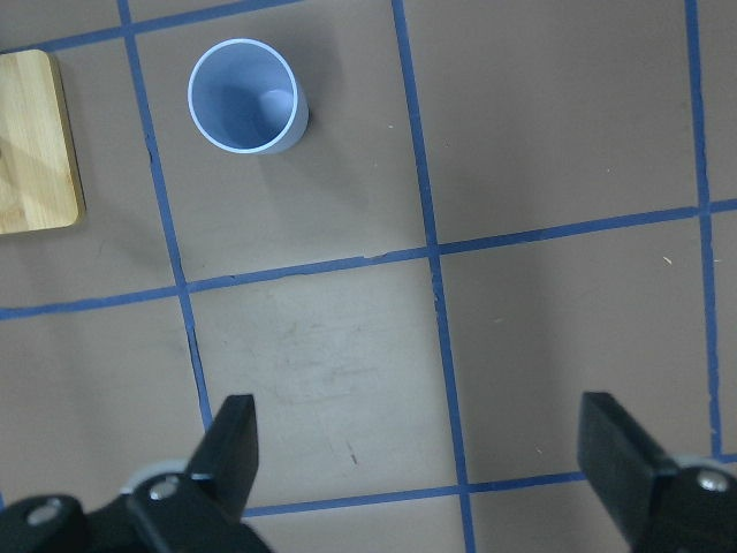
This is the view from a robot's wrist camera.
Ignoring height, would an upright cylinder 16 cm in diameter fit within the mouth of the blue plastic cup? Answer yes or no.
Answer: No
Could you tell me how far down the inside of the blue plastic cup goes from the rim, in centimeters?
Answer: Around 10 cm
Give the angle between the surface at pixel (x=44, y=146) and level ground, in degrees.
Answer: Around 2°
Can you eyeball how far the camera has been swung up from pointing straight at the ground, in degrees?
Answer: Around 9°
